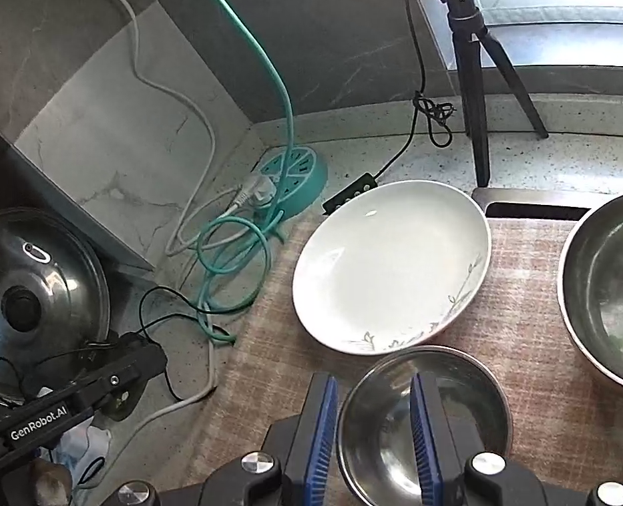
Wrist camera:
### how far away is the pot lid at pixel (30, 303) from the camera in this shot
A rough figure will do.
I'd estimate 50 cm.

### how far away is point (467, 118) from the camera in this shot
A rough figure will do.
I'd estimate 40 cm.

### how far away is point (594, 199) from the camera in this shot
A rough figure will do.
I'd estimate 33 cm.

